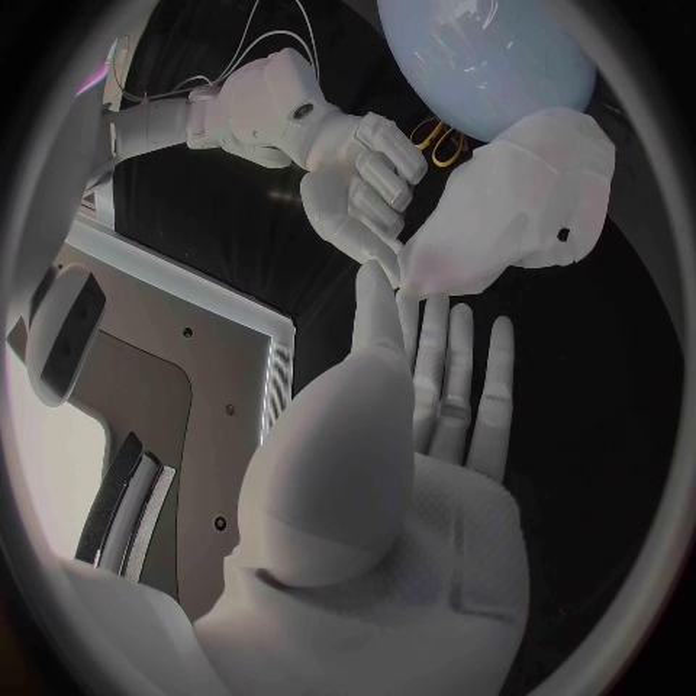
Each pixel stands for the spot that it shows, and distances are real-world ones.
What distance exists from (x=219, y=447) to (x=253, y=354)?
674 millimetres

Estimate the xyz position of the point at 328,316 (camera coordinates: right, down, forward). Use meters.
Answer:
(-0.153, -0.175, 1.355)

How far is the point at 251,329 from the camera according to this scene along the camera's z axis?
1.61 metres

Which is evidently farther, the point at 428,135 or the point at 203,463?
the point at 203,463

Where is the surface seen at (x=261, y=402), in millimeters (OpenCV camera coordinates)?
(-688, 337, 1417)

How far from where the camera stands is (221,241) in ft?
3.87

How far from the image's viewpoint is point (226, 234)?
45.11 inches

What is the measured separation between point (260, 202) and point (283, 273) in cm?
57.0

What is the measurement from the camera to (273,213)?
111.3cm

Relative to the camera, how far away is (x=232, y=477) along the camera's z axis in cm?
102.4

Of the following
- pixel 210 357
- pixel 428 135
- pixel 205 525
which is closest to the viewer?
pixel 428 135

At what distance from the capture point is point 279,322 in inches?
74.16

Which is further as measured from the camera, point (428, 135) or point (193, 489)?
point (193, 489)

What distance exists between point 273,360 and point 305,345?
319 mm

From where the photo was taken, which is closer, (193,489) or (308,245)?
(193,489)

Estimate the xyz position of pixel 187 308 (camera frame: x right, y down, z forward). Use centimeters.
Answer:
(-125.4, -24.9, 120.0)

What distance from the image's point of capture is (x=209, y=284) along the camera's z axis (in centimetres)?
141.6

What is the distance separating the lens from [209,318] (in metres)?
1.33

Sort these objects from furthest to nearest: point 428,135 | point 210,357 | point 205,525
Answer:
point 210,357, point 205,525, point 428,135

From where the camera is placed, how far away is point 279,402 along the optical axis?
1488mm

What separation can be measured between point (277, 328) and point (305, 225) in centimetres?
90.0

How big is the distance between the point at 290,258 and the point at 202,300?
2.594 ft

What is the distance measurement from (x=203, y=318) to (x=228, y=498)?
106.7 centimetres
